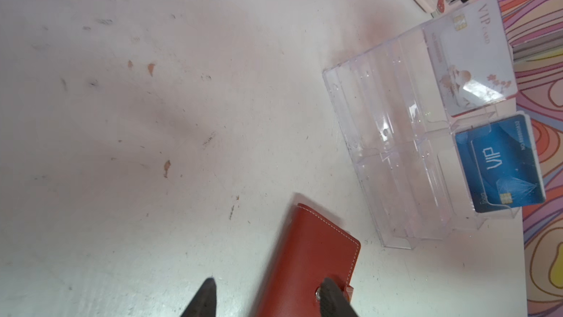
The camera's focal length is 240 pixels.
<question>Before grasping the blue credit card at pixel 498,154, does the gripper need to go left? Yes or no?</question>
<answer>no</answer>
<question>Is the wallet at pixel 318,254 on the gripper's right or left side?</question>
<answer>right</answer>
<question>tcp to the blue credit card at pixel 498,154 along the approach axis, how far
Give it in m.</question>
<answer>approx. 0.147 m</answer>
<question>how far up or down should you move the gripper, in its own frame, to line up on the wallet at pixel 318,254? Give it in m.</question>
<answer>down by 0.072 m</answer>
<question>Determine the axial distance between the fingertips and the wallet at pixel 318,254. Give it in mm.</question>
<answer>approx. 86 mm</answer>
